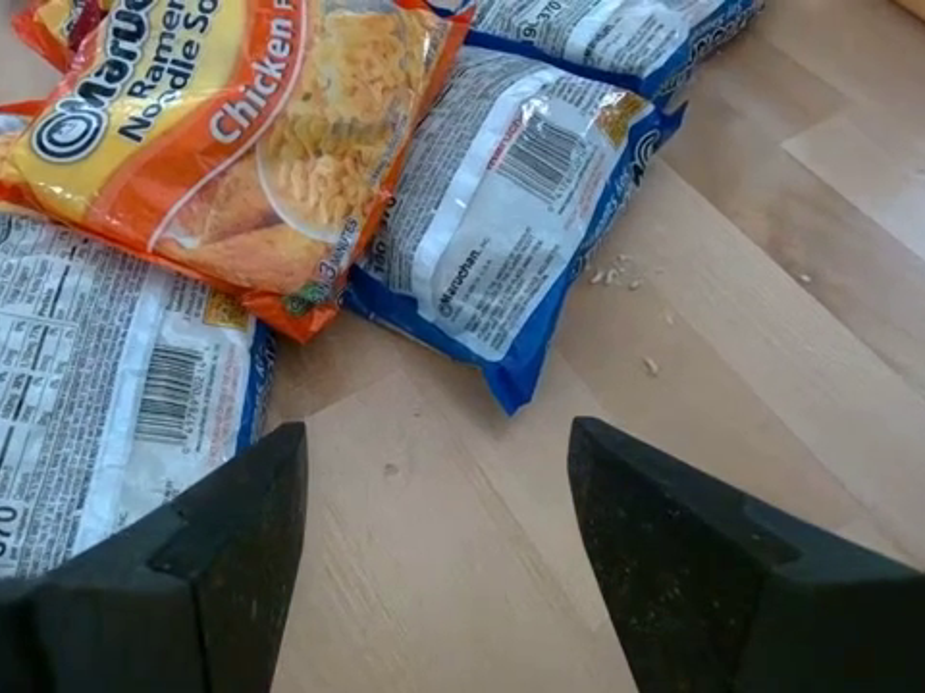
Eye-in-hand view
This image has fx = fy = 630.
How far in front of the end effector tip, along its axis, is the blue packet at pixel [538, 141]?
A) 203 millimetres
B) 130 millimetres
B) 130 millimetres
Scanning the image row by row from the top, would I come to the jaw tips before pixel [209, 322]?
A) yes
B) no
B) no
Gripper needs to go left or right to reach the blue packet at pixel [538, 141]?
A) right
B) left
A) right
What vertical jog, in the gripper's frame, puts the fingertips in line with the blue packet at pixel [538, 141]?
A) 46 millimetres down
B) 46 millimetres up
B) 46 millimetres up
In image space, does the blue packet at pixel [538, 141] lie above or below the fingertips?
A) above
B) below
A) above
